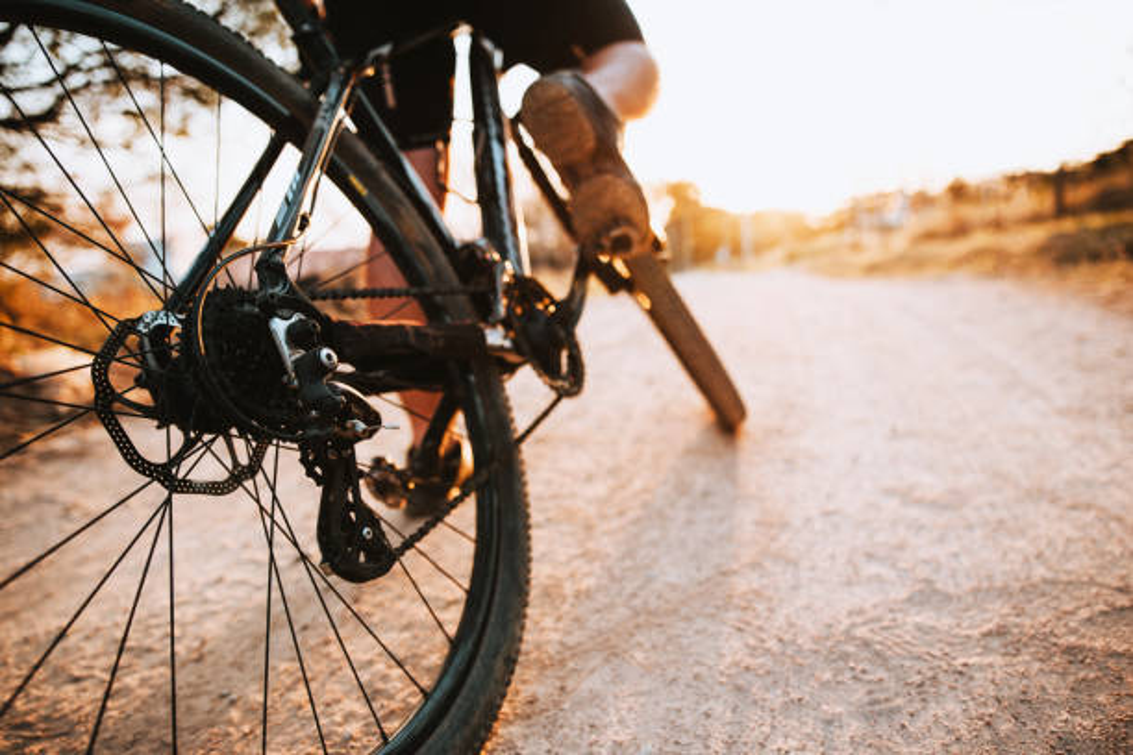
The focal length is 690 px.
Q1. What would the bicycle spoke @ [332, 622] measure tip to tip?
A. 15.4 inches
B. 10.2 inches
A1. B

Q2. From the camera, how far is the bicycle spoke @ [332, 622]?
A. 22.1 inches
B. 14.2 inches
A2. A

